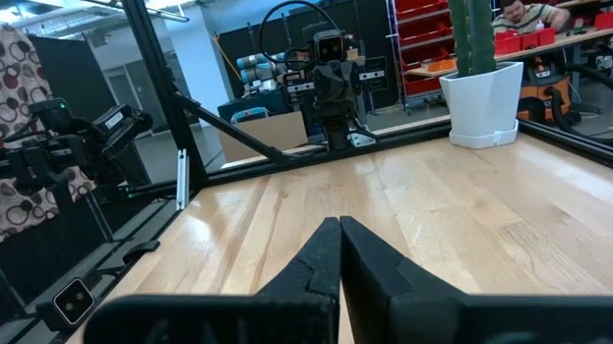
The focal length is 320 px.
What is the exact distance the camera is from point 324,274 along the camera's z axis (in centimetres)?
6.5

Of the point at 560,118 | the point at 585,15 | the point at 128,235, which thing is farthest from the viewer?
the point at 585,15

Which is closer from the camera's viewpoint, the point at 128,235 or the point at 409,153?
the point at 409,153

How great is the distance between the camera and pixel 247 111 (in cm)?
234.0

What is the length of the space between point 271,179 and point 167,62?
1.130 feet

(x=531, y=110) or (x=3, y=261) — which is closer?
(x=531, y=110)

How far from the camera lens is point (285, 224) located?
51.1cm

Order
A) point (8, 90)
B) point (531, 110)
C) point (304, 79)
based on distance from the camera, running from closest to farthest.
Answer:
point (304, 79), point (531, 110), point (8, 90)

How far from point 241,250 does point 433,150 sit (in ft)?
1.429

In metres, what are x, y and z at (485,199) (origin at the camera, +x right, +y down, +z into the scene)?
(0.249, 0.038, 0.440)

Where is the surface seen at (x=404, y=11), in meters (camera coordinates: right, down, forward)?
(1.153, -1.887, 3.725)

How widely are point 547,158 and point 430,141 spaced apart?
0.795 ft

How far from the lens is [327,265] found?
0.069 metres

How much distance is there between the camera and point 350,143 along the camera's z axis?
29.54 inches

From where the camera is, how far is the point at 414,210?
0.457 meters

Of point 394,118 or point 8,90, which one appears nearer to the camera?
point 8,90

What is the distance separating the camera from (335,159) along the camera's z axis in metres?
0.748

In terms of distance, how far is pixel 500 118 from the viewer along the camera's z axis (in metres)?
0.583

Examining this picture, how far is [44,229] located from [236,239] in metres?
2.181

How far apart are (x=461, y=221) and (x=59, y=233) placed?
8.297ft

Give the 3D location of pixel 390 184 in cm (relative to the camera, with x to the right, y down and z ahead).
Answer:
(14.7, 2.2, 56.1)

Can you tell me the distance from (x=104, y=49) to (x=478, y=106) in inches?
183.45

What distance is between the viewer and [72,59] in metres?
2.485
